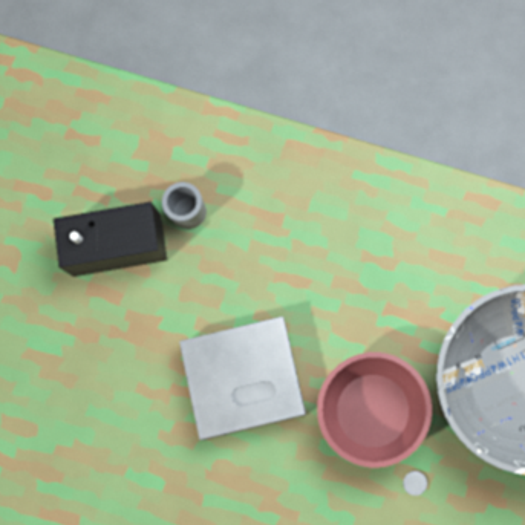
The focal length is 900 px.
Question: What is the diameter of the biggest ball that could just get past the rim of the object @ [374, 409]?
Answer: About 7.8 cm

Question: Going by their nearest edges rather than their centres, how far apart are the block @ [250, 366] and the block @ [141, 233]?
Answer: About 7.0 cm

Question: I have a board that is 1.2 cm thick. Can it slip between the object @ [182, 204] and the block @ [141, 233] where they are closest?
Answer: No

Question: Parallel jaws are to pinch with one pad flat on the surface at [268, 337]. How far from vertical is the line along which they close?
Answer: About 0 deg

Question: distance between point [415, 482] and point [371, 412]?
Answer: About 6.4 cm

